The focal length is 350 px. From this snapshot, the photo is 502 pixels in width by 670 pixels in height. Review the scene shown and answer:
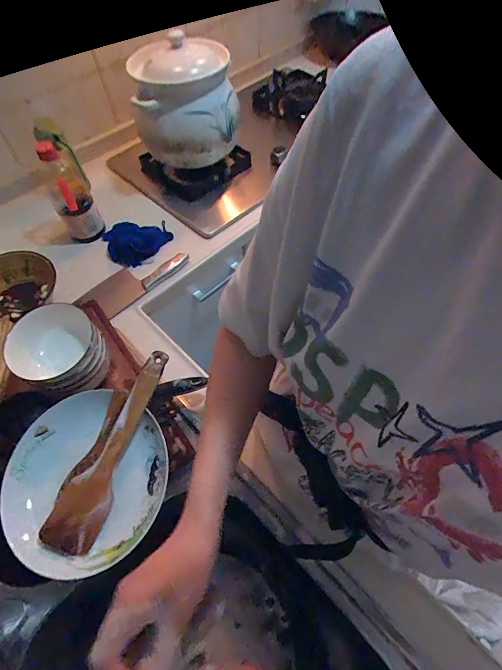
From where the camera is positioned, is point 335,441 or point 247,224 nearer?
point 335,441

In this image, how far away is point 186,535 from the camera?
12.60 inches

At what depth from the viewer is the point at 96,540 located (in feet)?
1.511

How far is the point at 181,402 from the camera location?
0.628m

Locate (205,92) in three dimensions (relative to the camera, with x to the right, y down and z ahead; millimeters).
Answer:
(-100, -531, 762)

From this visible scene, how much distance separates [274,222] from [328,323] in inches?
3.68

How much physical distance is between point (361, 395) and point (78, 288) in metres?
0.702

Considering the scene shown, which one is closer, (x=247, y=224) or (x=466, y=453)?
(x=466, y=453)

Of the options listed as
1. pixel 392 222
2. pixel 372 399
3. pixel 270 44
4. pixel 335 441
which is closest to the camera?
pixel 392 222

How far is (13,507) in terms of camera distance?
47.3 cm

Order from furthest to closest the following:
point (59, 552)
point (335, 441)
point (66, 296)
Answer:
1. point (66, 296)
2. point (59, 552)
3. point (335, 441)

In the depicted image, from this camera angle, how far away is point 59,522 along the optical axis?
45.9 centimetres

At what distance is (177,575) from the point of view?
0.970ft

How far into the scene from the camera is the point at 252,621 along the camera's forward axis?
56.7 cm

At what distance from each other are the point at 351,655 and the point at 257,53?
1.404 meters

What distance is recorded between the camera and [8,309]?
72.0 cm

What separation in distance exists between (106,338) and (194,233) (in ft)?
1.174

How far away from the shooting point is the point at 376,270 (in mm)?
210

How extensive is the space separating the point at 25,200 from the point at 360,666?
48.26 inches

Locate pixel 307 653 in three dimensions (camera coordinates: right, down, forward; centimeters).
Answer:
(8.6, 48.4, 54.0)

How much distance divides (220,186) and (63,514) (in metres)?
0.778

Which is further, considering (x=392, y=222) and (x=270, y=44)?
(x=270, y=44)

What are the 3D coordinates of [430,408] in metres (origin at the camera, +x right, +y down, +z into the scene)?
(0.105, 0.043, 0.208)
